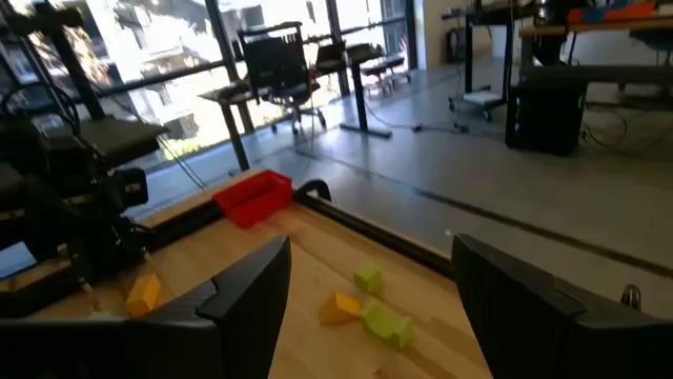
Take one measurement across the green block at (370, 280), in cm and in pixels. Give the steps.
Real size: about 4.1 cm
Edge pixels: (354, 280), (382, 280)
Apparent size = 382 - 354 = 28 px
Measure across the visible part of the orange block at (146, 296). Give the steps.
Real size: about 4.3 cm
Edge pixels: (131, 289), (156, 301)
Apparent size = sqrt((156 - 131)^2 + (301 - 289)^2) = 28 px
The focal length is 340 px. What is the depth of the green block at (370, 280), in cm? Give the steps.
Depth = focal length * real size / apparent size = 340 * 4.1 / 28 = 49.8 cm
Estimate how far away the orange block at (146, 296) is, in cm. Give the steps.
Depth = focal length * real size / apparent size = 340 * 4.3 / 28 = 52.2 cm
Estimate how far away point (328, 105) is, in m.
4.78
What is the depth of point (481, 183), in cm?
242.8
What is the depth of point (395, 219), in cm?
219.6
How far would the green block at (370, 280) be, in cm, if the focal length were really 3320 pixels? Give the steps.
Depth = focal length * real size / apparent size = 3320 * 4.1 / 28 = 486.1 cm
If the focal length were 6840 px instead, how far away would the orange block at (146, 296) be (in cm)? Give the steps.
Depth = focal length * real size / apparent size = 6840 * 4.3 / 28 = 1050.4 cm
